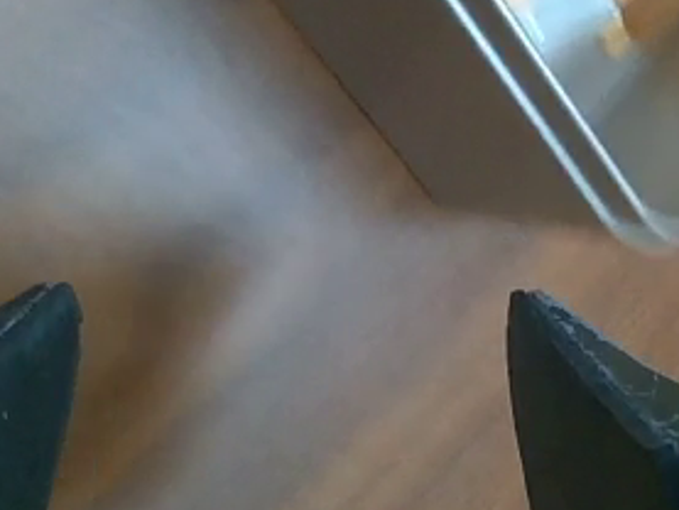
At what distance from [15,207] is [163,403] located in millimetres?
48

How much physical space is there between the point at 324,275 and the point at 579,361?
3.84 inches

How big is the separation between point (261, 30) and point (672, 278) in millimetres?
137

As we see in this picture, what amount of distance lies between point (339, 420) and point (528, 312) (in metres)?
0.08

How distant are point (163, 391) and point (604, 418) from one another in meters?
0.11

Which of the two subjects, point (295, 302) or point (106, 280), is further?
point (295, 302)

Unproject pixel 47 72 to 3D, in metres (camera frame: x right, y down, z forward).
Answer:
(-0.053, -0.033, 0.170)

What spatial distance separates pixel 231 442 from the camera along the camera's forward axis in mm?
198

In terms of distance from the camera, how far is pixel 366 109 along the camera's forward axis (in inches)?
7.91

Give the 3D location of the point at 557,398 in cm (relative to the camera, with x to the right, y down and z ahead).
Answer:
(2.7, 1.7, 11.9)

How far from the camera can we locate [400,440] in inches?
8.64

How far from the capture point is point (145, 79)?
7.04 inches

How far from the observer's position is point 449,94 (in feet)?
0.56

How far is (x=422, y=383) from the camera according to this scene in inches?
8.69

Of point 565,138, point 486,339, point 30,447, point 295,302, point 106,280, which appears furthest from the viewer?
point 486,339

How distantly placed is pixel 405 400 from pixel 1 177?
101mm

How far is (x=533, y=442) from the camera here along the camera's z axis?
0.435 feet

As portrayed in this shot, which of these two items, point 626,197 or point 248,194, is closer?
point 626,197

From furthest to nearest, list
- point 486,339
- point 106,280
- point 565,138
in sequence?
point 486,339
point 106,280
point 565,138

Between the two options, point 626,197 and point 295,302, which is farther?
point 295,302

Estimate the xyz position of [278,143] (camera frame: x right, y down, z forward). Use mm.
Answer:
(-13, -23, 195)

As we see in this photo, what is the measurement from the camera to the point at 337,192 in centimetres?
20.3

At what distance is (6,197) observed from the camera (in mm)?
169
